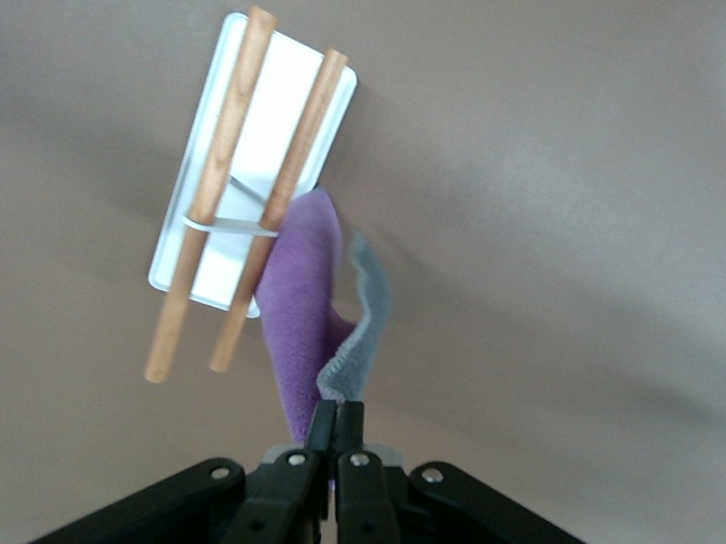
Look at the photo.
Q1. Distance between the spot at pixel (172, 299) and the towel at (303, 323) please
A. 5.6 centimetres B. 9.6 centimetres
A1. B

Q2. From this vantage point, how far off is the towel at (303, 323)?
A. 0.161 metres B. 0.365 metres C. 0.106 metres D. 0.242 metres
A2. D

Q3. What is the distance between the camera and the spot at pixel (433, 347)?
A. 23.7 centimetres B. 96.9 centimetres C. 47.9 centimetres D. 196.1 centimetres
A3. C

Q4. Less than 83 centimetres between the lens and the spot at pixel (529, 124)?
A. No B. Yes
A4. B

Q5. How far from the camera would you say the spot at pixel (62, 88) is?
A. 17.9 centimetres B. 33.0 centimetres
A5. B

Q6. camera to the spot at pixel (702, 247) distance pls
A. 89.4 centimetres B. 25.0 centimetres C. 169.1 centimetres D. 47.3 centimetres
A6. D

